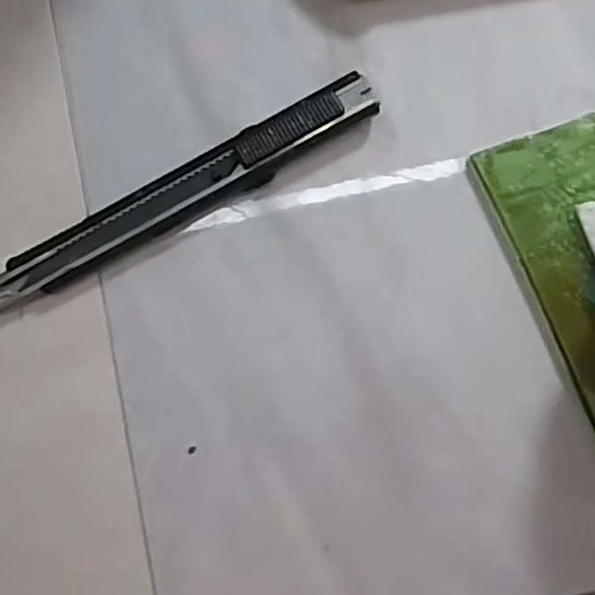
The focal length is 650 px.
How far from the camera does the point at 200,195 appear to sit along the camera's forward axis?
0.197 metres

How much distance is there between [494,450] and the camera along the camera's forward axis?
0.675ft

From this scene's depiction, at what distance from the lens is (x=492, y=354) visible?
0.206m

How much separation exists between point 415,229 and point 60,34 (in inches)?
5.25

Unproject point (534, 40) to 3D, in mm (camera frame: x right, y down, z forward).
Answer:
(78, -85, 204)

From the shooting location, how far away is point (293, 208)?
20.0 cm

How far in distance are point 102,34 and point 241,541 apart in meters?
0.164

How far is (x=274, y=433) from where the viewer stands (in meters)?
0.203

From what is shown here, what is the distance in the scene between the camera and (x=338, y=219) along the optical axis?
0.200m

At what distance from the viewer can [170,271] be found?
0.203 m

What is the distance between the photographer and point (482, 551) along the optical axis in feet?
0.672

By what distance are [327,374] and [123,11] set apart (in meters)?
0.136

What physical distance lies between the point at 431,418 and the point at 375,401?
18 mm

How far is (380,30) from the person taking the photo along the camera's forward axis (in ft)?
0.665

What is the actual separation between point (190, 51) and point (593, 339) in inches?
6.12

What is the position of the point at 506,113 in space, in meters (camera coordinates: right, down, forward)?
(0.068, -0.060, 0.205)

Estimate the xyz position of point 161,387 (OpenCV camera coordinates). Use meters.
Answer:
(-0.042, 0.026, 0.204)

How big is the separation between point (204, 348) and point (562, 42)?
0.152 m
